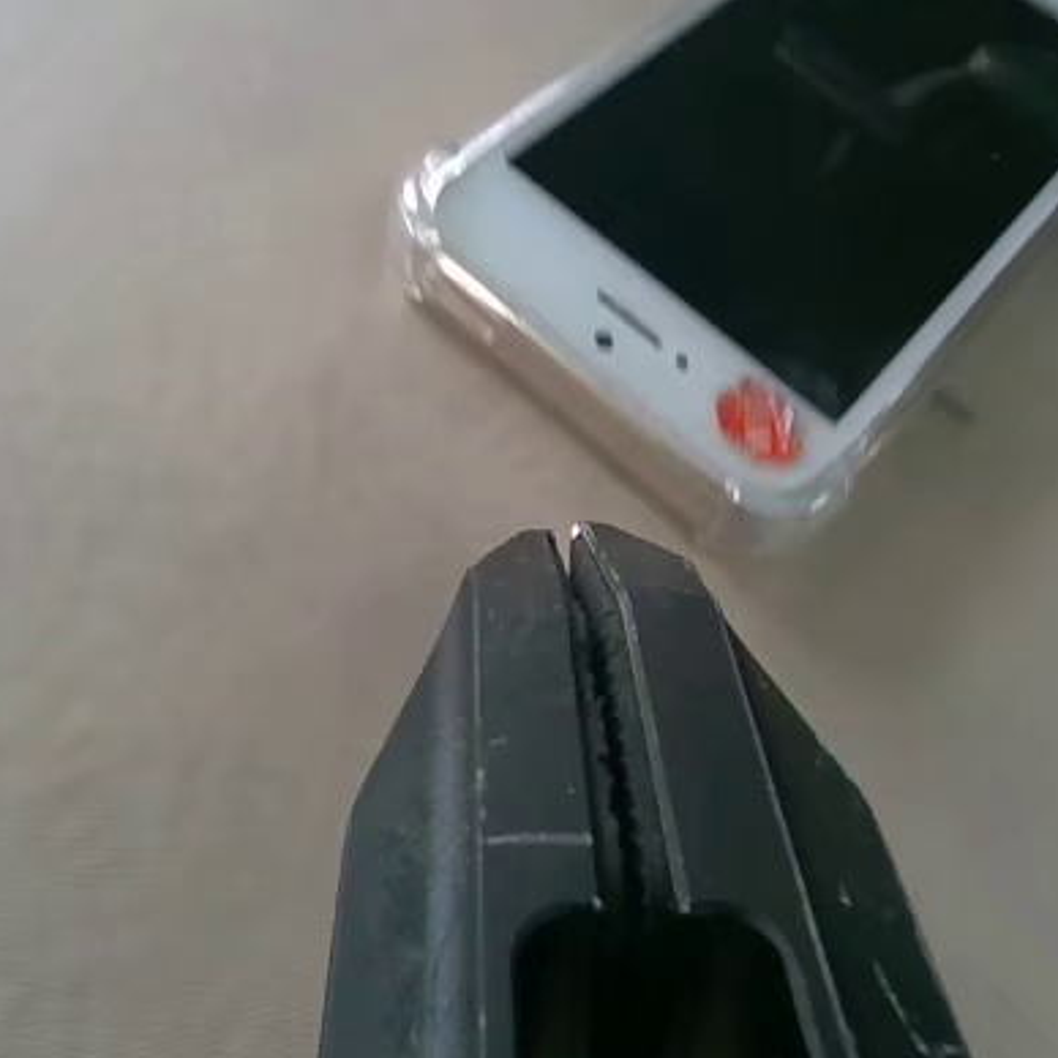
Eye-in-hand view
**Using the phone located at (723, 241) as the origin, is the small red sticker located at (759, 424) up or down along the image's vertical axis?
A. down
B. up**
A

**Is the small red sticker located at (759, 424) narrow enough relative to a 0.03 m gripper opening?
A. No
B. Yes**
B

